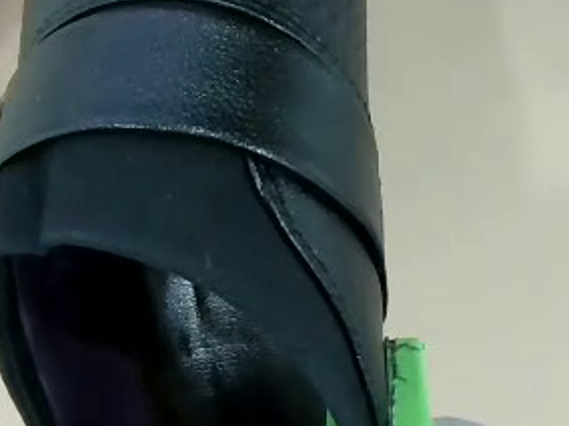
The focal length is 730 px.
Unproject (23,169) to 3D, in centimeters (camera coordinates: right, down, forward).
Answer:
(-3.8, -0.6, 10.1)

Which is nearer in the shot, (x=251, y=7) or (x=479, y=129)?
(x=251, y=7)

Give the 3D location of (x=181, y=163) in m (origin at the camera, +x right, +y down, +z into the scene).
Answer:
(-0.014, -0.007, 0.097)

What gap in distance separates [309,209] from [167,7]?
1.45 inches

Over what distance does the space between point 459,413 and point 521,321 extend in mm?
60

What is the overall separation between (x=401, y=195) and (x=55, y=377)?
0.742 ft

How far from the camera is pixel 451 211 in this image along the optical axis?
12.72 inches

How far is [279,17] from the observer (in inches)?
4.39

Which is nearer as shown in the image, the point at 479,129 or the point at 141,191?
the point at 141,191

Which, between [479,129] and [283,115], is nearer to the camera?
[283,115]

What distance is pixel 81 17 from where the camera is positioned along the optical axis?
0.107 meters

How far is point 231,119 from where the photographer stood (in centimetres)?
10.0

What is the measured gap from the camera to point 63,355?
0.404ft

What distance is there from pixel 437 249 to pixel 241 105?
0.243 meters

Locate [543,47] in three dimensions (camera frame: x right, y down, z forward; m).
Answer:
(0.111, -0.071, 0.291)

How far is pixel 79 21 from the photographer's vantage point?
106mm

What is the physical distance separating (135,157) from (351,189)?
0.114ft

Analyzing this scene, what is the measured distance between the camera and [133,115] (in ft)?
0.319

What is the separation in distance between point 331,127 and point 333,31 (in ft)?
0.064

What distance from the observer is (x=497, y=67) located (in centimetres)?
29.9

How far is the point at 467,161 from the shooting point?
0.314m

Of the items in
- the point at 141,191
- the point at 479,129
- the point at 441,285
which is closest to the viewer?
the point at 141,191

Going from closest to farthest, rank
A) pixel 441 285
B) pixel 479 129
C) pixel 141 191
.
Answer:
1. pixel 141 191
2. pixel 479 129
3. pixel 441 285
